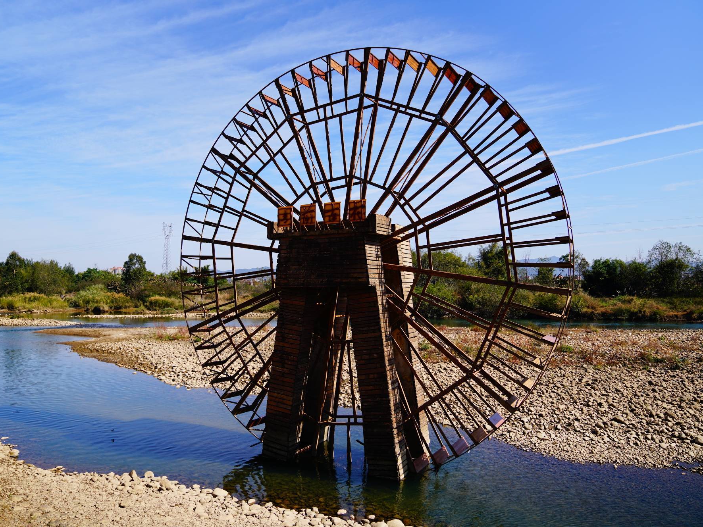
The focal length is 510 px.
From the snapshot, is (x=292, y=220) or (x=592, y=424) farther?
(x=592, y=424)

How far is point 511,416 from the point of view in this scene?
1477cm

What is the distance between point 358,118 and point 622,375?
14193 mm

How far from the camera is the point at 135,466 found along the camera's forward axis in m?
11.7

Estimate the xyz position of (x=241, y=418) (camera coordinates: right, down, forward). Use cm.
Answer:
(-345, 489, 1601)

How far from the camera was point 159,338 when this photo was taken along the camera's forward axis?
107 ft

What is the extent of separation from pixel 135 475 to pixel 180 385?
33.0 ft

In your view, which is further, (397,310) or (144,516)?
(397,310)

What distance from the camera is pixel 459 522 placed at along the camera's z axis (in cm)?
923

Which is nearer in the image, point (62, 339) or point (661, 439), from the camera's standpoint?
point (661, 439)

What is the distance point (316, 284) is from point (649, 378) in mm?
13808

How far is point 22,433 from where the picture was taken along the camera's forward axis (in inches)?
554

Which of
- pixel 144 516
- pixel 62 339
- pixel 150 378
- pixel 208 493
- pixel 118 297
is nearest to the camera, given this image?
pixel 144 516

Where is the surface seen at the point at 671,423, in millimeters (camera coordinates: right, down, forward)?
(8497, 4251, 13742)

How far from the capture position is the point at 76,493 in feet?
30.9

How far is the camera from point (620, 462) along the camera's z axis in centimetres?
1188

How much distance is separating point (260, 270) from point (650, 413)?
11491mm

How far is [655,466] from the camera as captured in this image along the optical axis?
38.3ft

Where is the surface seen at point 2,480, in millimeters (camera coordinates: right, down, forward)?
(-6986, 4348, 10099)

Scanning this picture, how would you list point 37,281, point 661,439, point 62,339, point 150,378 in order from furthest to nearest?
point 37,281 > point 62,339 > point 150,378 > point 661,439

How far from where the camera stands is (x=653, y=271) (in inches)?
2028

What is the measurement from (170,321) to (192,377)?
28.9 m

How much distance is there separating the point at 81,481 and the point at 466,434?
9477 millimetres
